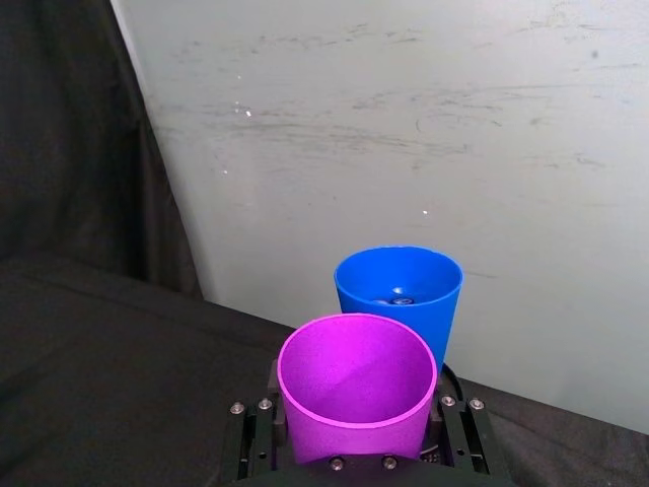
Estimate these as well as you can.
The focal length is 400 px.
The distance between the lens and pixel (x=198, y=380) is 15 inches.
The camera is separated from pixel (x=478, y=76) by 19 inches.
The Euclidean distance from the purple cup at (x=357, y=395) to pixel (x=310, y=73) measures 21 inches.
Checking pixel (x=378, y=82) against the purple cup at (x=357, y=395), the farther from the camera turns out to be pixel (x=378, y=82).
